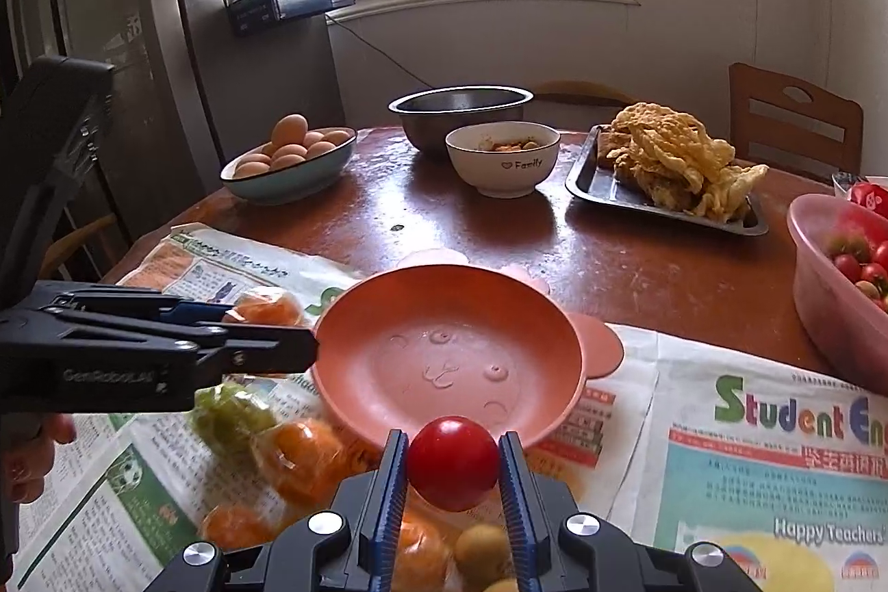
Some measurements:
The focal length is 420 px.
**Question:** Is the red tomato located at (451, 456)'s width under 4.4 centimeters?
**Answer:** yes

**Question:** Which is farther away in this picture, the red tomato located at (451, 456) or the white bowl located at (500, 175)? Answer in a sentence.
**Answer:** Of the red tomato located at (451, 456) and the white bowl located at (500, 175), the more remote from the camera is the white bowl.

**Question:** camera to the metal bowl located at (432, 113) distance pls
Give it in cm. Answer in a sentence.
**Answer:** The metal bowl located at (432, 113) lies at roughly 42.9 centimeters from the camera.

